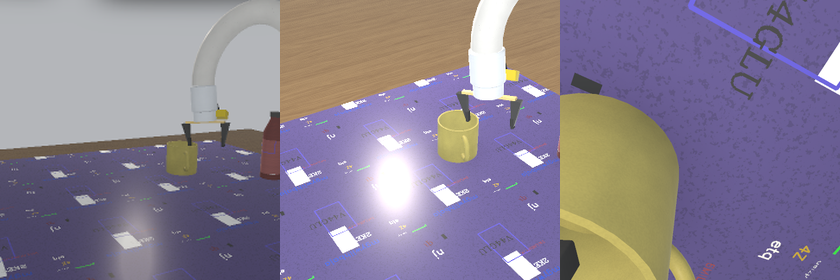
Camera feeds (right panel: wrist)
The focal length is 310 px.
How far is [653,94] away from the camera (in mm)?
158

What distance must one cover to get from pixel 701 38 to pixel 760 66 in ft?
0.10

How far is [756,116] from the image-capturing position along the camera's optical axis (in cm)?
16.3

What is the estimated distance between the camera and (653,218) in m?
0.11

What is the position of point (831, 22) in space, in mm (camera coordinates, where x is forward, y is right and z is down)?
(141, 62, -55)

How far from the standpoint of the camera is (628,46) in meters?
0.15

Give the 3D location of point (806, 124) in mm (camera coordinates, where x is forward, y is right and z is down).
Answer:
(165, 58, -8)

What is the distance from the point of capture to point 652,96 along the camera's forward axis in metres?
0.16

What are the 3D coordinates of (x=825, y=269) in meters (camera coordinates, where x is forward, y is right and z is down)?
(0.215, 0.090, 0.093)

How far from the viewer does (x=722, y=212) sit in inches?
7.52

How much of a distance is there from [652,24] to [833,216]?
0.512 ft

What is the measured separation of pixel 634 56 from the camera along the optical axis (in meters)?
0.15

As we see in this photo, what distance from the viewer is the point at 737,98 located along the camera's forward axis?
15.8cm

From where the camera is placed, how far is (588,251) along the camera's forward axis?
181 millimetres

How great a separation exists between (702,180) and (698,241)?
0.05 m
